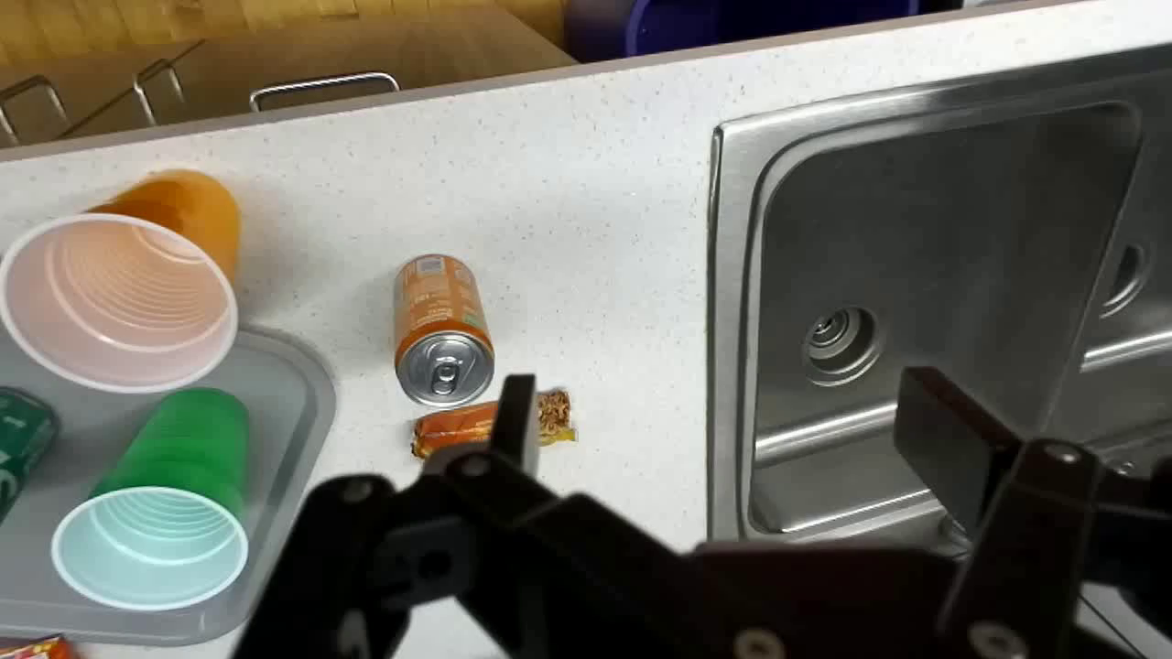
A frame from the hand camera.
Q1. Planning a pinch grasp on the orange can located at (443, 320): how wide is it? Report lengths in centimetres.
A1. 5.3

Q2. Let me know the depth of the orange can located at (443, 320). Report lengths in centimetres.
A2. 37.5

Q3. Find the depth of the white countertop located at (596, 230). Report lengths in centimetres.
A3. 47.7

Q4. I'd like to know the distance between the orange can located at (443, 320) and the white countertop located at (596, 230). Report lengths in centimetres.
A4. 14.9

